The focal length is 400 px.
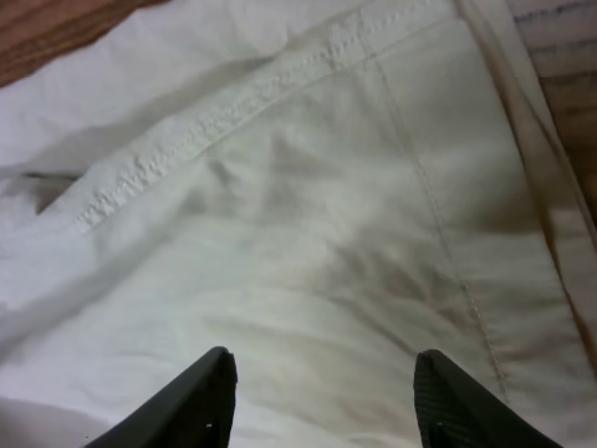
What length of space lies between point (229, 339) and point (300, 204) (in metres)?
0.076

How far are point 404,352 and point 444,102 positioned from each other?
97mm

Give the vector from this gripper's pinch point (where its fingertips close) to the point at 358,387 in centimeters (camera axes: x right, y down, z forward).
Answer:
(2.0, 3.6, 7.6)

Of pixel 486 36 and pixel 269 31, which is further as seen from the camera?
pixel 269 31

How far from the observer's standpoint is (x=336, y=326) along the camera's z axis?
170 mm

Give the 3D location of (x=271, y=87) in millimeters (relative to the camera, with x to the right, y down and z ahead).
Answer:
(-10, -51, 152)

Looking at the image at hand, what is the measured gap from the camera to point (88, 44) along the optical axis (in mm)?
191

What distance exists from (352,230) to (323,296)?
0.108ft

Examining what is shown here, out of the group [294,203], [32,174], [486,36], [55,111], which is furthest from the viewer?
[32,174]

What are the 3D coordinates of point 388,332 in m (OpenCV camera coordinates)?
(0.037, 0.044, 0.161)

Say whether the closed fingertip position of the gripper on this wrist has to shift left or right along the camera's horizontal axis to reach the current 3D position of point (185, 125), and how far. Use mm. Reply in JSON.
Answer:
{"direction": "left", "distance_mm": 53}

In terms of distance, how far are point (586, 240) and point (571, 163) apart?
0.084ft

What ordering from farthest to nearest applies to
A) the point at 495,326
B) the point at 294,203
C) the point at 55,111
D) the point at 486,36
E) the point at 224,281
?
the point at 55,111
the point at 224,281
the point at 294,203
the point at 495,326
the point at 486,36

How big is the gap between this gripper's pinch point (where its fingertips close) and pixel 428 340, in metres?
0.075

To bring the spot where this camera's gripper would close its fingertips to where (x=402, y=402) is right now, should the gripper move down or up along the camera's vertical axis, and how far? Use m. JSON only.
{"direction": "down", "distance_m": 0.039}

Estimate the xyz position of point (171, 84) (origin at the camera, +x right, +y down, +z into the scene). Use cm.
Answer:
(-5.4, -6.0, 17.5)

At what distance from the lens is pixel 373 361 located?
0.167m

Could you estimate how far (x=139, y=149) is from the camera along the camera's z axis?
18.8 cm

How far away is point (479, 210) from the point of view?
133mm

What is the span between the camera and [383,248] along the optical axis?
0.151 metres

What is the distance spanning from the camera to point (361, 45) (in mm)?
134

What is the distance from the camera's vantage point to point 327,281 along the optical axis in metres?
0.166

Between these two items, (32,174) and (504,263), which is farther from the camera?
(32,174)

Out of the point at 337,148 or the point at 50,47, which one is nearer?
the point at 337,148

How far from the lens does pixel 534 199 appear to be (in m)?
0.125

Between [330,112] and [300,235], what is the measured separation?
50 mm

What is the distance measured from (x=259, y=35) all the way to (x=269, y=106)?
0.026 m
